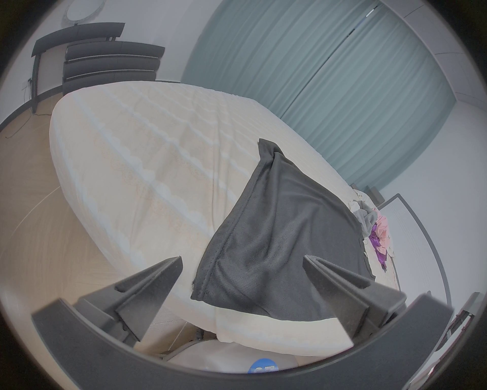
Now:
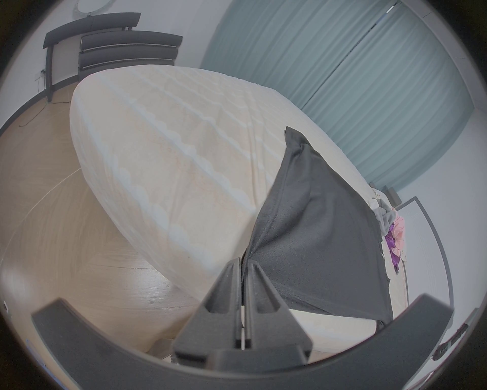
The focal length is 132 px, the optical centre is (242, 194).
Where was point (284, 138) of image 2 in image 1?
[257, 151]
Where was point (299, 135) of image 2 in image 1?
[274, 146]
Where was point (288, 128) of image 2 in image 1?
[261, 140]
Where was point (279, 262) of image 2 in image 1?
[235, 282]
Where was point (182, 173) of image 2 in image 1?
[140, 199]
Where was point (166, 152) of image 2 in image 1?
[127, 180]
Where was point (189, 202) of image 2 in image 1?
[146, 227]
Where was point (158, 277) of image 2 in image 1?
hidden
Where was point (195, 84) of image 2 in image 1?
[166, 101]
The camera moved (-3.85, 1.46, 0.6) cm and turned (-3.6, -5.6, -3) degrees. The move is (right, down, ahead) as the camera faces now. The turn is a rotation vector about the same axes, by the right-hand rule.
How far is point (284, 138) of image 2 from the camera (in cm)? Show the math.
Match in image 1: (257, 151)
Lens distortion: too large to triangulate
Depth ≈ 33.4 cm
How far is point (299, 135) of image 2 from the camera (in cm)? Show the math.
Match in image 1: (274, 146)
Lens distortion: too large to triangulate
Depth ≈ 36.1 cm
